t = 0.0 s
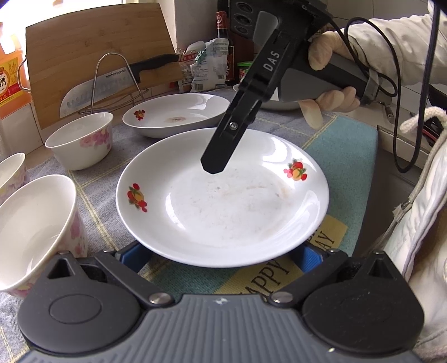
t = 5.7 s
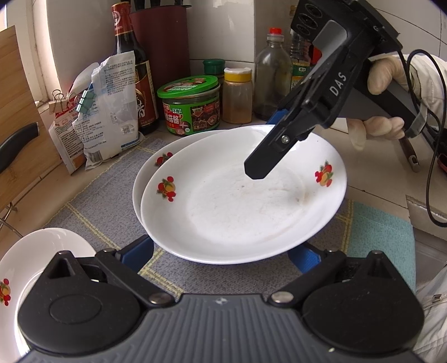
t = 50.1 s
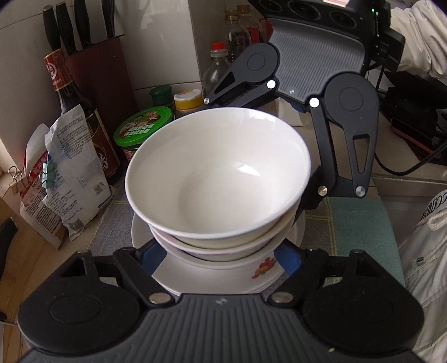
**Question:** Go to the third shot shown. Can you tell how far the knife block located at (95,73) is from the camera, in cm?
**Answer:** roughly 24.9 cm

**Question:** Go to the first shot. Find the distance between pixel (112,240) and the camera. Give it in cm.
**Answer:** roughly 15.7 cm

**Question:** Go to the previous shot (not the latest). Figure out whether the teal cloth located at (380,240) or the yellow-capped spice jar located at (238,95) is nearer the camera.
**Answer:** the teal cloth

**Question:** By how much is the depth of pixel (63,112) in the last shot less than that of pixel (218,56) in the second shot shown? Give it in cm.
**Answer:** 14.0 cm

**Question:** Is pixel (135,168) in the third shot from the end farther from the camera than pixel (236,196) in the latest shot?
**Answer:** yes

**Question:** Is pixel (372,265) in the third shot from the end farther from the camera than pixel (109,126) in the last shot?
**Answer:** no

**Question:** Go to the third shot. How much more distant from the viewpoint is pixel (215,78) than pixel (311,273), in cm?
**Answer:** roughly 23.7 cm

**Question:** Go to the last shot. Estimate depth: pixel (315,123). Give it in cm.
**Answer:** roughly 12.7 cm

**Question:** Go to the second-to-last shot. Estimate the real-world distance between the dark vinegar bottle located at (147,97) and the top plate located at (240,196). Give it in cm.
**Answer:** roughly 24.5 cm

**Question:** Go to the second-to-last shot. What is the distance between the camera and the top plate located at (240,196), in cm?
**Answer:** roughly 18.7 cm

